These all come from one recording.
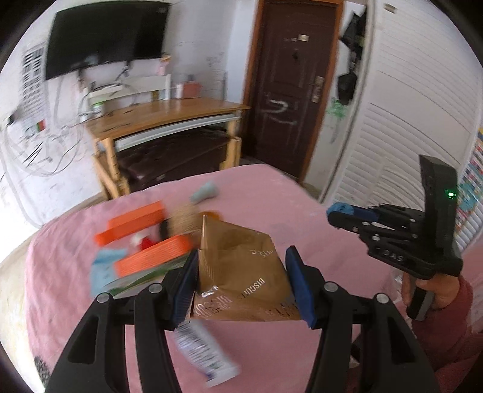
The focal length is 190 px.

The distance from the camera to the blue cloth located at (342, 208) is 199 millimetres.
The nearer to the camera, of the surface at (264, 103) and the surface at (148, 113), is the surface at (148, 113).
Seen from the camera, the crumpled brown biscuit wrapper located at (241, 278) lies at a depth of 89 millimetres.
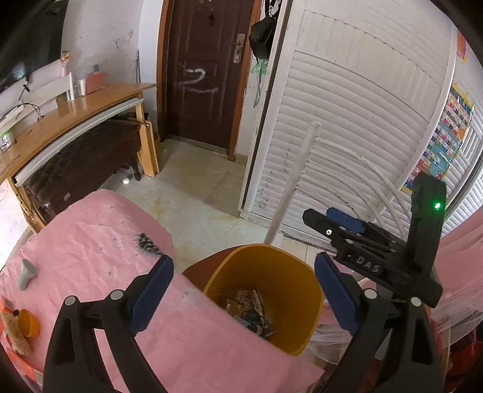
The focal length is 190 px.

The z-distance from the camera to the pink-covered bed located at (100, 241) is 195 millimetres.
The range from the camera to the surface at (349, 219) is 219 millimetres.
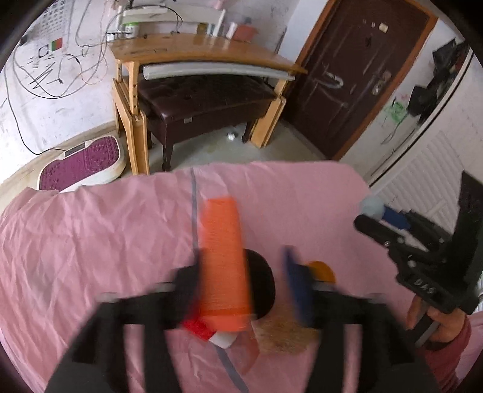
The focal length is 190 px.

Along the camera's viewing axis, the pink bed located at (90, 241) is 102 millimetres out.
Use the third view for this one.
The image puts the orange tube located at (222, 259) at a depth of 106 millimetres.
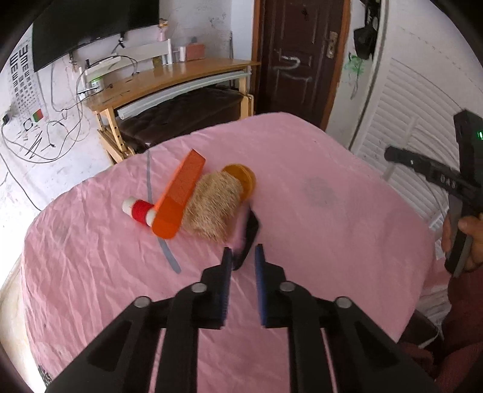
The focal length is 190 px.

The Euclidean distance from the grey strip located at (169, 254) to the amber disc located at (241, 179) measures 104 millimetres.
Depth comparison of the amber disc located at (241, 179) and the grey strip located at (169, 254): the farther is the amber disc.
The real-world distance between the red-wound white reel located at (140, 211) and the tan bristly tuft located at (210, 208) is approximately 79 millimetres.
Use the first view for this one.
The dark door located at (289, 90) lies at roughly 1521 millimetres from the camera.
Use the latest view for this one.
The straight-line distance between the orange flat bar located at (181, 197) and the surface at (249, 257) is 80 millimetres.
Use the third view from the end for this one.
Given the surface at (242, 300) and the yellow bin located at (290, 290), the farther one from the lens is the surface at (242, 300).
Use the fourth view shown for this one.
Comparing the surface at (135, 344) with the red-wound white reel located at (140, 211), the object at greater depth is the red-wound white reel located at (140, 211).
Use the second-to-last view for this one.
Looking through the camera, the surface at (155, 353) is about 43 millimetres away.
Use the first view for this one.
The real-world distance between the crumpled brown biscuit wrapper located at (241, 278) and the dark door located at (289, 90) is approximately 1916 millimetres.
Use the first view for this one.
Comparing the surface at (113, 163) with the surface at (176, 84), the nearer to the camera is the surface at (113, 163).
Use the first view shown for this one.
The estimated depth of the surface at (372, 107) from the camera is 689 millimetres.
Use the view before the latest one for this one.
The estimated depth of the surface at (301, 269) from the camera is 87 millimetres.
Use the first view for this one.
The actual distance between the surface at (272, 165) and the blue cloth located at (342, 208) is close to 1941 millimetres.
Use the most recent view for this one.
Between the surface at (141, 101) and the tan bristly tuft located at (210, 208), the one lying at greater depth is the surface at (141, 101).
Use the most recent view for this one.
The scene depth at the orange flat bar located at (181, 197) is 158 millimetres.
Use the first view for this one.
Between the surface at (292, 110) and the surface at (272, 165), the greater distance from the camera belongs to the surface at (272, 165).
